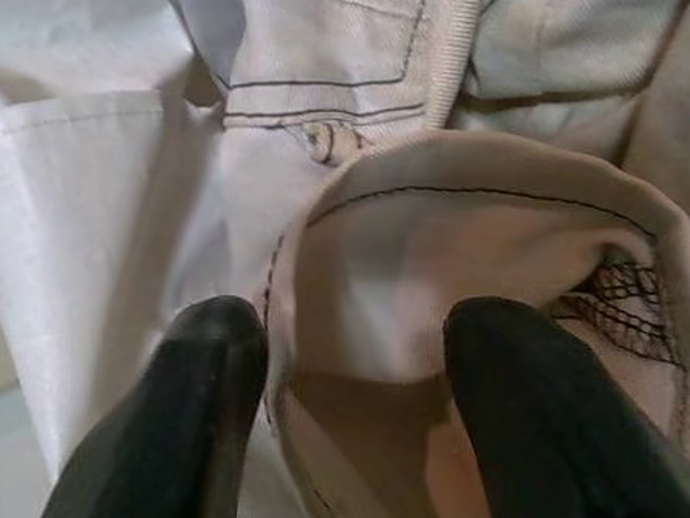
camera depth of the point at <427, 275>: 12.7 centimetres
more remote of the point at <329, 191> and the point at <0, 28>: The point at <0, 28>
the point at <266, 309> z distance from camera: 11.2 centimetres
